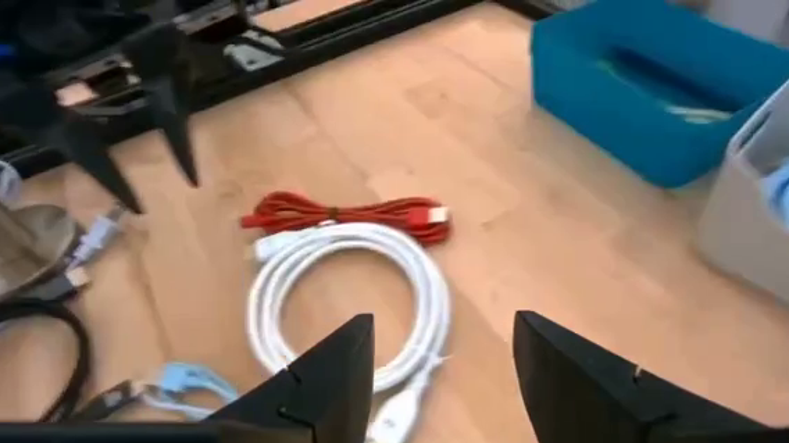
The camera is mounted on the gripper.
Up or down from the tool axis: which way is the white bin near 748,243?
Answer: down
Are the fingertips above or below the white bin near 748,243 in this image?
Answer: below
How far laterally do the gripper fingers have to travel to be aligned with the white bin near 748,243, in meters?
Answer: right: 0.203 m
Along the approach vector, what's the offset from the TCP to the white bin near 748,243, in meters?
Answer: around 0.162 m
